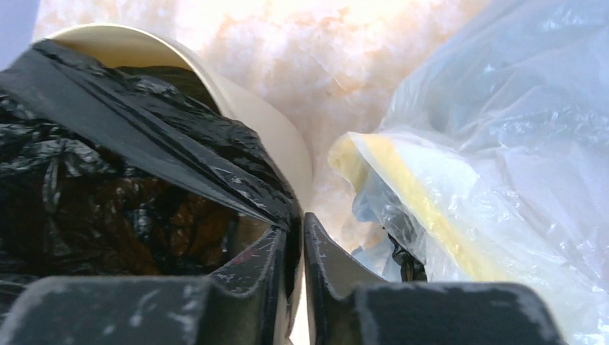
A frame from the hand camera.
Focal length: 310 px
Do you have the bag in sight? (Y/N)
Y

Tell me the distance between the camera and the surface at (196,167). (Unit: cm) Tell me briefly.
The surface at (196,167) sits about 14.9 centimetres away.

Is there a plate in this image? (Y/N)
N

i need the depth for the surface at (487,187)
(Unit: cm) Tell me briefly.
The camera is 14.1 centimetres from the surface at (487,187).

